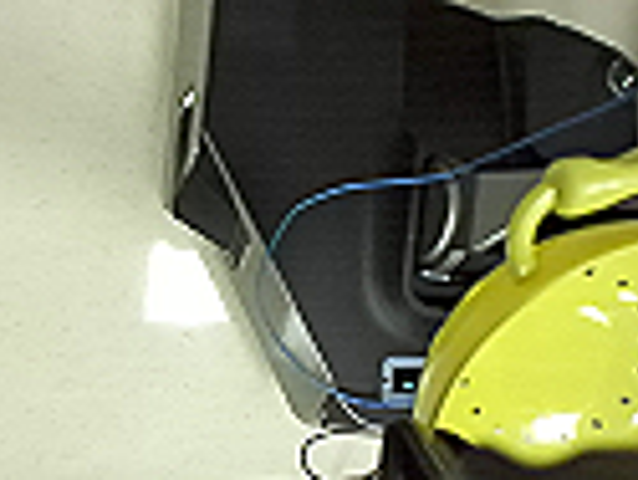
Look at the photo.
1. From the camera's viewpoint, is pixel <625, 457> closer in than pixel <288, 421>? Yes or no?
yes
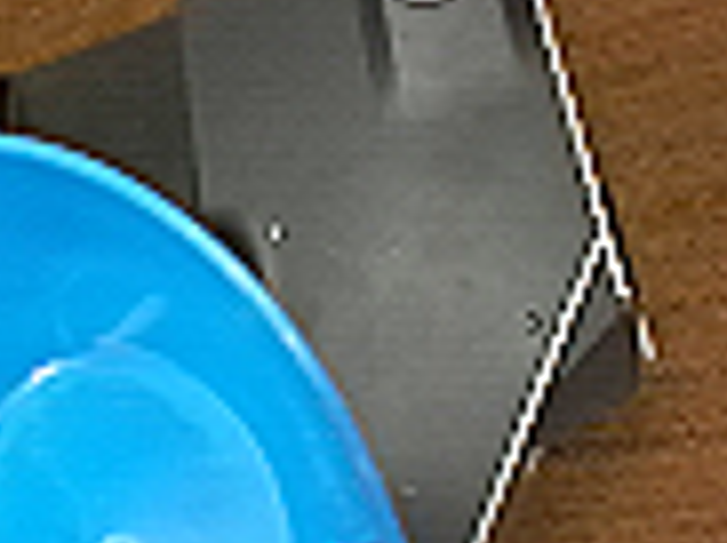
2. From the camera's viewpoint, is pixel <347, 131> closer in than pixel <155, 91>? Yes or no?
yes
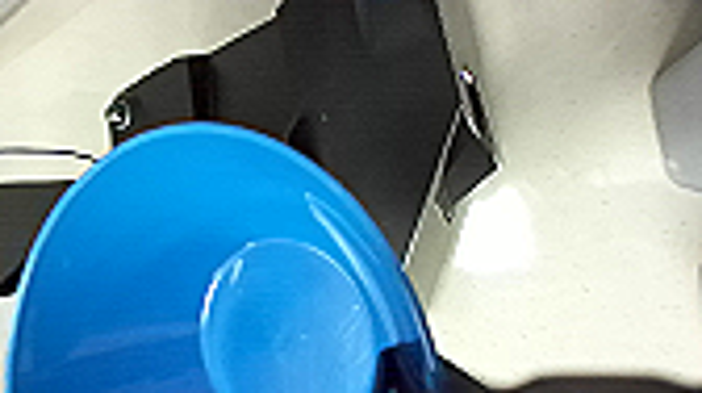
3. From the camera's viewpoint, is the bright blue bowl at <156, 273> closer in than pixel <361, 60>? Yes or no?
yes
